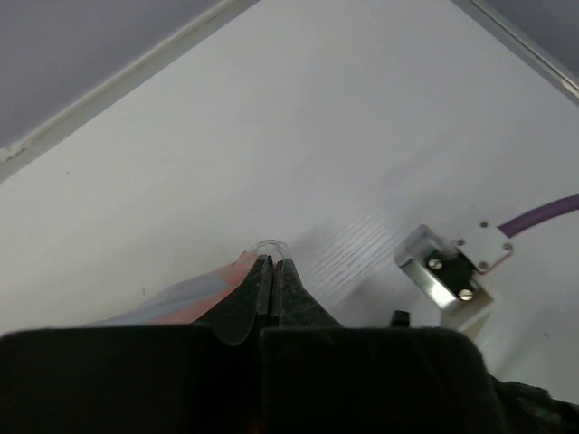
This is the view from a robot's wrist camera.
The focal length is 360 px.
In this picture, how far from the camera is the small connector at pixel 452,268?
~17.6 centimeters

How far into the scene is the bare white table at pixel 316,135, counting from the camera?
~35.7 centimeters

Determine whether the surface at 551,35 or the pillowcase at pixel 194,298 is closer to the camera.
The pillowcase at pixel 194,298

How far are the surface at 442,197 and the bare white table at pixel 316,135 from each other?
~13.7 centimeters

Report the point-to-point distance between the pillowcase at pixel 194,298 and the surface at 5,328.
~18.2 centimeters

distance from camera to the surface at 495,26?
~38.4 centimeters

